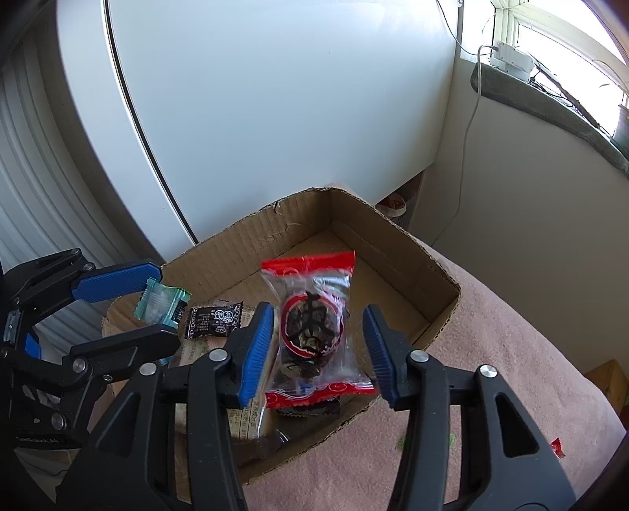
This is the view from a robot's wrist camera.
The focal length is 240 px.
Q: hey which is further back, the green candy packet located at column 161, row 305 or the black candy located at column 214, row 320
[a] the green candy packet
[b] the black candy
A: b
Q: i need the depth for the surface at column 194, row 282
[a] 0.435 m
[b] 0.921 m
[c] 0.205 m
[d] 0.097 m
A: c
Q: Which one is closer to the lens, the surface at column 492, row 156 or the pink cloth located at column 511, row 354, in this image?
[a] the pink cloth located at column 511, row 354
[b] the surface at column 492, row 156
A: a
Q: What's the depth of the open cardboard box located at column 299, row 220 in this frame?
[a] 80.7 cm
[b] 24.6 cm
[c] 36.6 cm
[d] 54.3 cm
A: b
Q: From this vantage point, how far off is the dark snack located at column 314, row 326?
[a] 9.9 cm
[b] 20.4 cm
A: a
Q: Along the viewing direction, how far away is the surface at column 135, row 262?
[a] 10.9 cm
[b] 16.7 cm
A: a
